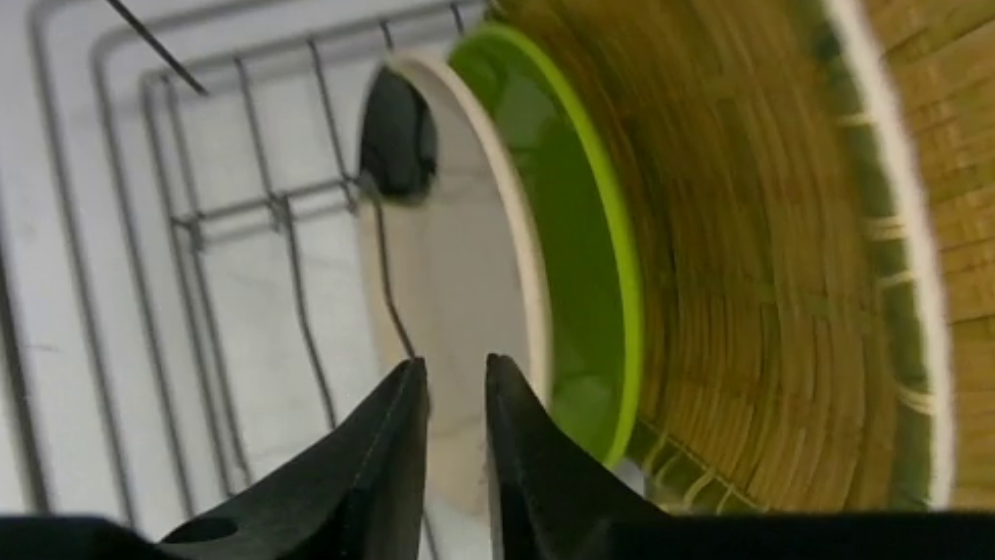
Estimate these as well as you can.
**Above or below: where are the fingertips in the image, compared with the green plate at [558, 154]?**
below

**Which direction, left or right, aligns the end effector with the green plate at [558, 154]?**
right

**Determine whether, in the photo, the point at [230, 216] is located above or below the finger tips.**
above

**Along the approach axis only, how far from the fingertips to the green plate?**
approx. 7.3 cm

